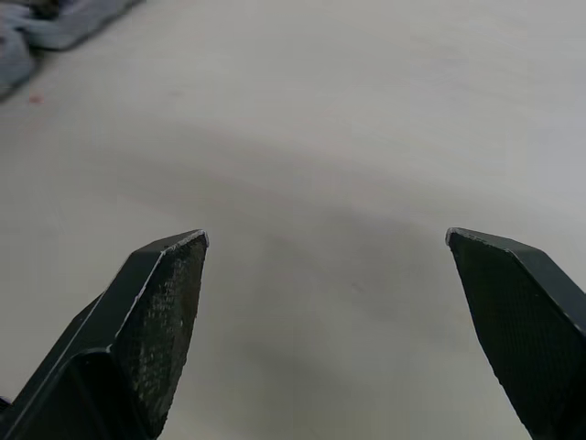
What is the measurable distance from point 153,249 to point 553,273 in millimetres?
78

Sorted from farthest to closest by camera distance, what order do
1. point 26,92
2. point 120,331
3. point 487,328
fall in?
point 26,92, point 487,328, point 120,331

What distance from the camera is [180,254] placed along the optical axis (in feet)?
0.263

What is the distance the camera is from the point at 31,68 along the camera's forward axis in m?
0.212

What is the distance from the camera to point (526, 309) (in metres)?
0.067

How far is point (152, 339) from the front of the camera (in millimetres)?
64

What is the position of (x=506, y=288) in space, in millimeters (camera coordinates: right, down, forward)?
(44, 14, 73)

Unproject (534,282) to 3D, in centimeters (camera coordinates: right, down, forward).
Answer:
(4.4, 1.1, 6.5)

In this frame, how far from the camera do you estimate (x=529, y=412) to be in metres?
0.066

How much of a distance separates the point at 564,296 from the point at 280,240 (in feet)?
0.291

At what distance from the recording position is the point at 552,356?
0.061m

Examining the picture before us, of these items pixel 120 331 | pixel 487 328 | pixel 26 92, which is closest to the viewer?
pixel 120 331

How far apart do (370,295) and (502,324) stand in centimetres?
4.2

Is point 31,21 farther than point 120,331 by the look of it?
Yes

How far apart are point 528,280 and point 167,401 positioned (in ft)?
0.236

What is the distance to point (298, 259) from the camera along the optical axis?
127 millimetres

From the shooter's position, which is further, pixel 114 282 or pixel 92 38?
pixel 92 38

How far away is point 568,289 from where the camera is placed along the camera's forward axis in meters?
0.063

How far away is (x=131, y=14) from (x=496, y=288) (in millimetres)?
275

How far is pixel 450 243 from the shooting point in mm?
98

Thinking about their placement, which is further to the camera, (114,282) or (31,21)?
(31,21)

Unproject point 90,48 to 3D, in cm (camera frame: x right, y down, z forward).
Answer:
(-12.7, -10.8, 22.1)

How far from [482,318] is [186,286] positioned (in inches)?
2.72
